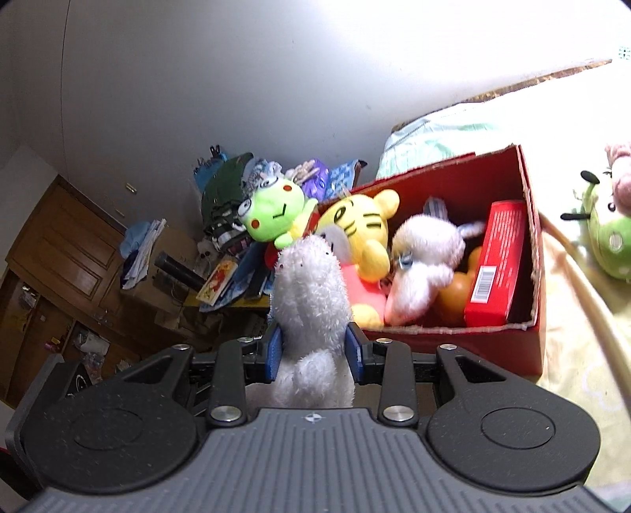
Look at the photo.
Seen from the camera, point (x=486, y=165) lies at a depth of 0.261 m.
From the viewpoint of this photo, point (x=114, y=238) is 2.138 m away.
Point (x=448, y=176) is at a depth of 0.296 m.
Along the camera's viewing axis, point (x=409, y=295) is 0.268 m out.
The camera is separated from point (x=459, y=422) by 0.050 m.
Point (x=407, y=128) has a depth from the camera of 0.623 m.
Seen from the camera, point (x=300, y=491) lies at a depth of 0.037 m.
